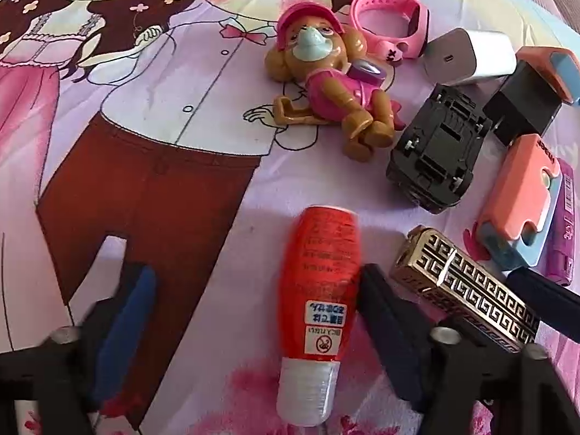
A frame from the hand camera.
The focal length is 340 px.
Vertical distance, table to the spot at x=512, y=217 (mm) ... 20
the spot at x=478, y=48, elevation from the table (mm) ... 38
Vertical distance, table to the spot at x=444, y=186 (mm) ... 24
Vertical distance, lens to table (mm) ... 121
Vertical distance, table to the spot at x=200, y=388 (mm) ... 0
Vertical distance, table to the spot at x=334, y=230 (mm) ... 18
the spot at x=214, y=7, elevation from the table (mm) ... 0
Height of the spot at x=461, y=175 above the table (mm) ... 25
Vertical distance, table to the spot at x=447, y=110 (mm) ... 21
